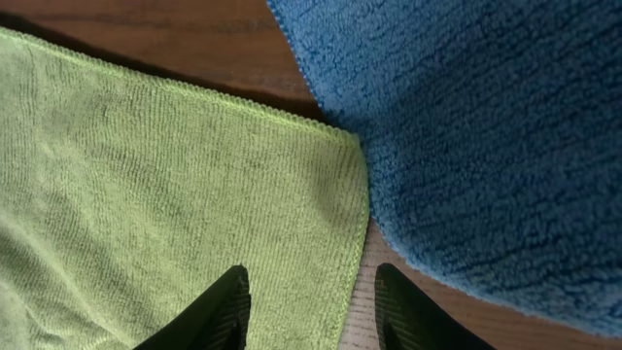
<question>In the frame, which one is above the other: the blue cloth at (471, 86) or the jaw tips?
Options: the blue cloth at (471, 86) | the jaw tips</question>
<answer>the blue cloth at (471, 86)</answer>
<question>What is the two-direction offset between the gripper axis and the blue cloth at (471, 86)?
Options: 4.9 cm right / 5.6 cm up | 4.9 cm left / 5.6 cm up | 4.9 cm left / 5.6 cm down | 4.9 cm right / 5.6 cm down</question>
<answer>4.9 cm right / 5.6 cm up</answer>
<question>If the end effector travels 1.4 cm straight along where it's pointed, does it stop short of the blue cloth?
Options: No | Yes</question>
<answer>Yes</answer>
